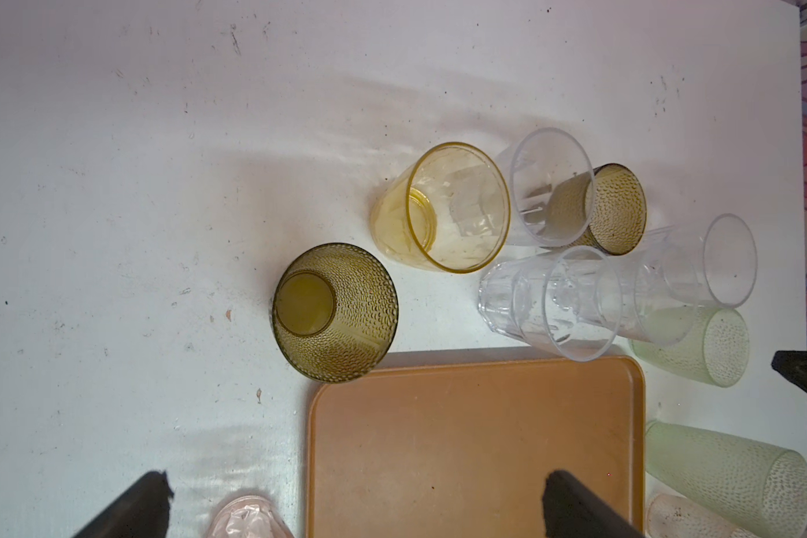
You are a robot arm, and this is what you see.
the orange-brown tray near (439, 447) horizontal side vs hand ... right
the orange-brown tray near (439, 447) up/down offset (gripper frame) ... down 20.0cm
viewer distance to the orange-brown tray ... 35.2cm
